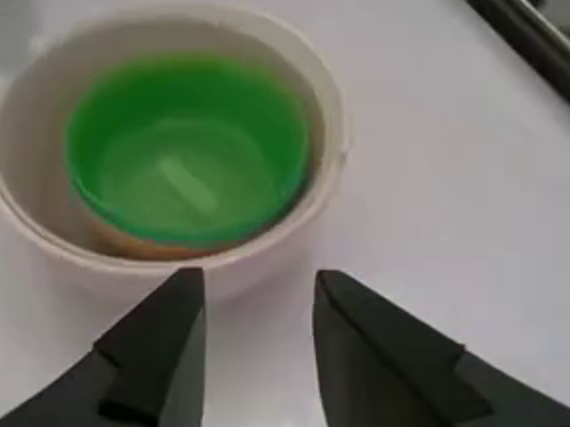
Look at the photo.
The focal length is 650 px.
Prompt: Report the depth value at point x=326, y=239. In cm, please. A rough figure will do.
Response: Looks like 43 cm.

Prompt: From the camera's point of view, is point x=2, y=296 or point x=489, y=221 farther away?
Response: Point x=489, y=221 lies farther out.

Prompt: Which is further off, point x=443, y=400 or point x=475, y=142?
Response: It's point x=475, y=142.

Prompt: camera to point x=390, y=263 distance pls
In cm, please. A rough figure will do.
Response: Depth: 43 cm.

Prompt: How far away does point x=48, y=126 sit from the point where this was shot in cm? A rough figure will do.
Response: I'd estimate 35 cm.

